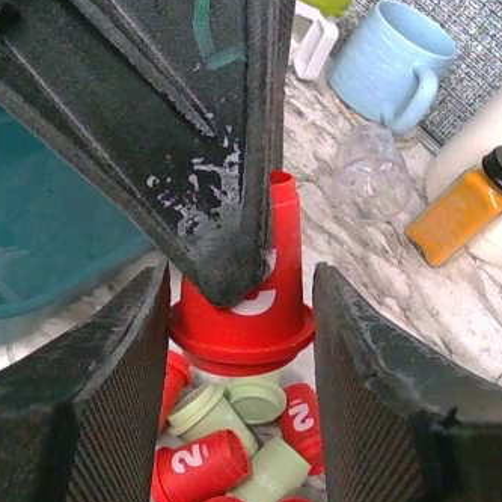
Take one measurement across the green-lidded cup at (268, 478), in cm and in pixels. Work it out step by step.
Physical span ≈ 2.3 cm
Edges: (252, 463), (287, 495)
Span in the image = √((287 - 252)² + (495 - 463)²) = 47 px
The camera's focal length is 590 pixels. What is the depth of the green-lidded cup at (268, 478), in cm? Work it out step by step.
Depth = focal length · physical span / span in the image = 590 · 2.3 / 47 = 28.9 cm
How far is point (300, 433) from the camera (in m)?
0.32
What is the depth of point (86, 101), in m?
0.12
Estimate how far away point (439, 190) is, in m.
0.53
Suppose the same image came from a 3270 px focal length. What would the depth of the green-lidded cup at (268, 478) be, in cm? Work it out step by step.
Depth = focal length · physical span / span in the image = 3270 · 2.3 / 47 = 160.0 cm
